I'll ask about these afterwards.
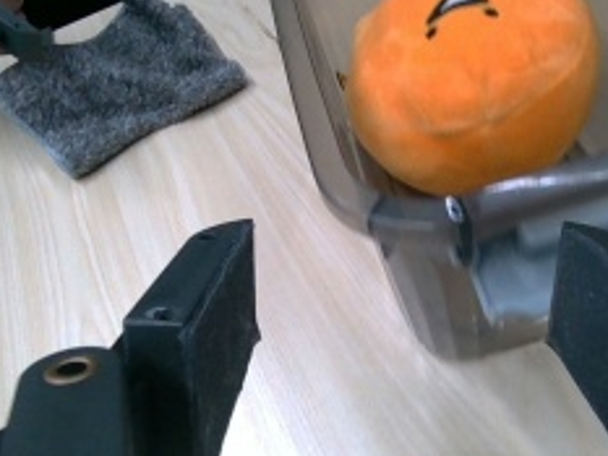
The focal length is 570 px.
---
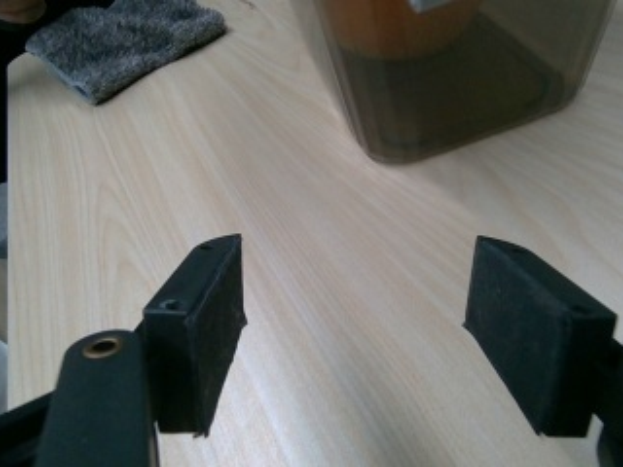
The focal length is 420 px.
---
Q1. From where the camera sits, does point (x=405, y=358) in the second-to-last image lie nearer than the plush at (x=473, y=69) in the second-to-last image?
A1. No.

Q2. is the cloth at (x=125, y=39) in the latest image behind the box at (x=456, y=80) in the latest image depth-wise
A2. Yes.

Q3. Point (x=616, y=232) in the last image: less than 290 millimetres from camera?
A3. Yes.

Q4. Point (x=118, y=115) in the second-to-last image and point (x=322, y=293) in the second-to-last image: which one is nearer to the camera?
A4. Point (x=322, y=293) in the second-to-last image.

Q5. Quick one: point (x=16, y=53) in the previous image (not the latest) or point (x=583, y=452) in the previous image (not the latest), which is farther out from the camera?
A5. Point (x=16, y=53) in the previous image (not the latest).

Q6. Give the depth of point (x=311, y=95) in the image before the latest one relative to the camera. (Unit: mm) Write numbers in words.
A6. One hundred ninety-one millimetres.

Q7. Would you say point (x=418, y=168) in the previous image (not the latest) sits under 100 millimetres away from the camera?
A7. No.

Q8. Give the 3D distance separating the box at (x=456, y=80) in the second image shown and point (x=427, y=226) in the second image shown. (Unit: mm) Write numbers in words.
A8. Sixty-nine millimetres.

